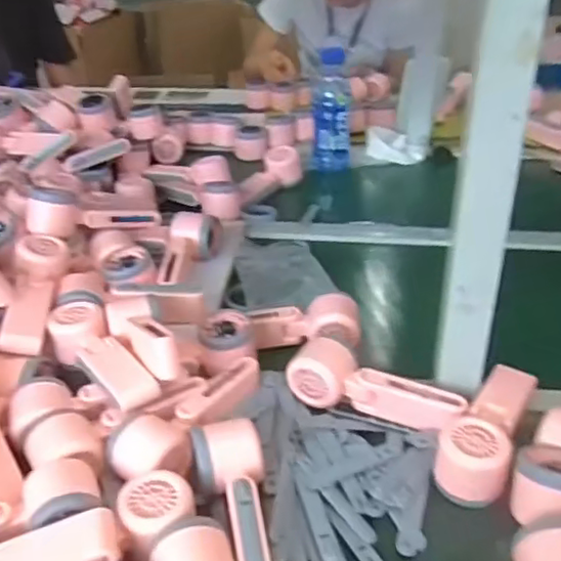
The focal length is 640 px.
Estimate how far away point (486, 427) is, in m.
0.56
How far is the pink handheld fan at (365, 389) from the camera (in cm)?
62.7
